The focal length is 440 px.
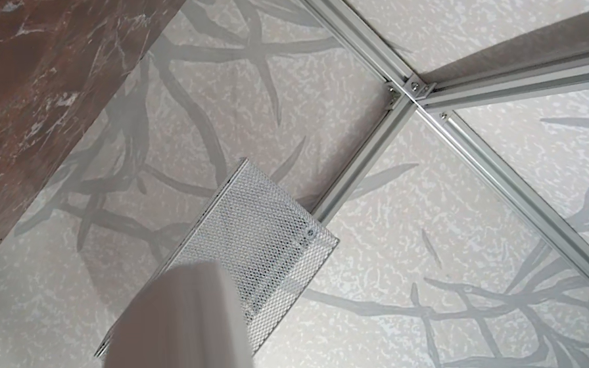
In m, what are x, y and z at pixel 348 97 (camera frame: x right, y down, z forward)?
(0.079, -0.133, 0.774)

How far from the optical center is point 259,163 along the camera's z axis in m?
0.741

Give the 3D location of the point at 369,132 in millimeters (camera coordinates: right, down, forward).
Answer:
(115, -79, 788)

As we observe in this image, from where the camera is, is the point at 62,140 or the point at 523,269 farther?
the point at 523,269

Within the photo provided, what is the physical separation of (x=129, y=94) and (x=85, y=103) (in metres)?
0.200

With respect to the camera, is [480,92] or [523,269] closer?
[480,92]

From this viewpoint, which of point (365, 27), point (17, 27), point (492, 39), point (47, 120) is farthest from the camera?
point (365, 27)

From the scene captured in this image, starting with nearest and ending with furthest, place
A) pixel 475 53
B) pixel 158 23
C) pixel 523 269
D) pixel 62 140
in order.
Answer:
pixel 62 140 → pixel 158 23 → pixel 475 53 → pixel 523 269

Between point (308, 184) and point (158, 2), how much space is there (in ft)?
1.254

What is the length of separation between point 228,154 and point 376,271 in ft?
1.051

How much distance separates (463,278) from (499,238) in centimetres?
9.0

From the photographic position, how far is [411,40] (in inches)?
27.99

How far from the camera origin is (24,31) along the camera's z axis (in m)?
0.244

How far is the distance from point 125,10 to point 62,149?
0.217 meters

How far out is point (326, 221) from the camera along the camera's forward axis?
741 mm

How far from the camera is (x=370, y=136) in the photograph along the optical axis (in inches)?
30.51

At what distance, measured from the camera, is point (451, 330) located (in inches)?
33.61

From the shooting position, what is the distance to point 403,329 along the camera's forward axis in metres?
0.829

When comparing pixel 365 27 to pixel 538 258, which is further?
pixel 538 258

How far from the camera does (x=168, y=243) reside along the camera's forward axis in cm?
70.3

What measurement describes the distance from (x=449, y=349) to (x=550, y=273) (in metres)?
0.220

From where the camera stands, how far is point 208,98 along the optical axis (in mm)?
708

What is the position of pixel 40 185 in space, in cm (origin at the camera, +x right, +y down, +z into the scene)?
(-34.2, 0.2, 53.9)
